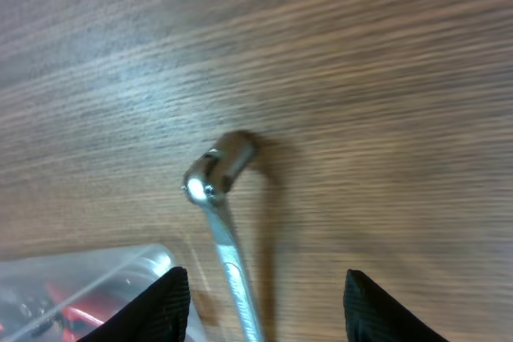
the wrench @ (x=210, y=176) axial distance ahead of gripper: 0.8 in
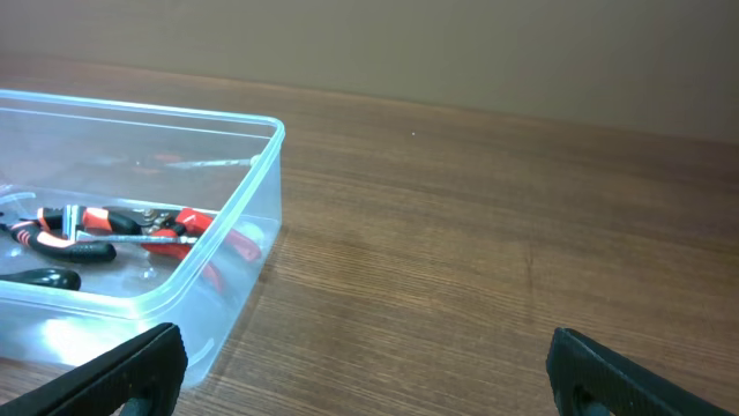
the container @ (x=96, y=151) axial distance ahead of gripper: 10.0 in
